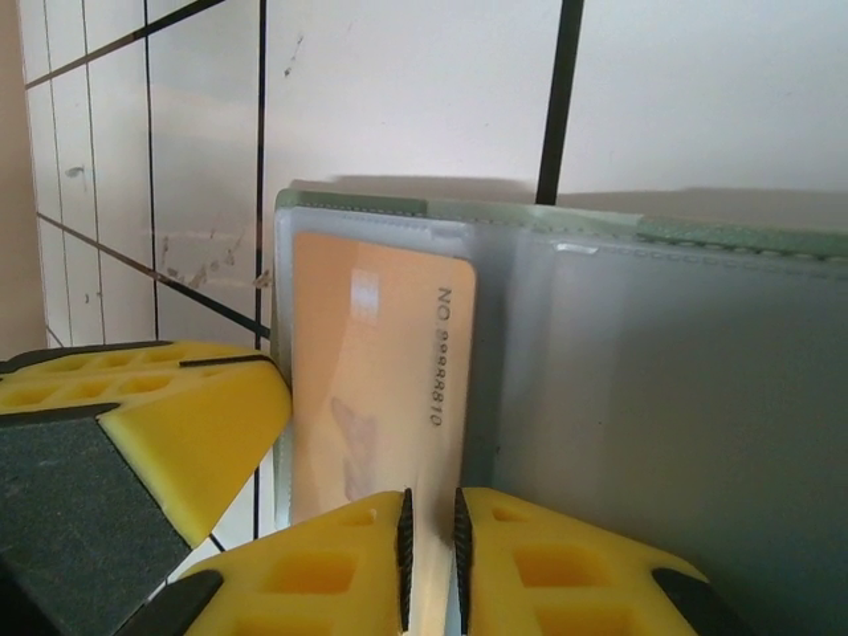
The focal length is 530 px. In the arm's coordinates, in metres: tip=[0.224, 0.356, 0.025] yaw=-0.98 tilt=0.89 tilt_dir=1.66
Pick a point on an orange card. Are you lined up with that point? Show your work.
Orange card: pixel (378, 372)
Where the gripper would land if it went straight down: (448, 511)
Offset right in the picture ≈ -0.017 m
Offset up in the picture ≈ 0.023 m
Picture right, in the arm's axes = (cos(yaw), sin(yaw)) = (cos(-0.98), sin(-0.98)) = (0.557, -0.830)
Picture up, in the arm's axes = (-sin(yaw), cos(yaw)) = (0.830, 0.557)
Move = offset right × picture right + offset up × picture up = -0.017 × (0.557, -0.830) + 0.023 × (0.830, 0.557) = (0.010, 0.027) m
Goal = tip + move = (0.224, 0.356) + (0.010, 0.027) = (0.234, 0.383) m
Length of the move = √(0.010² + 0.027²) = 0.029 m
Lined up (within 0.02 m)? 0.029 ≥ 0.02, so no
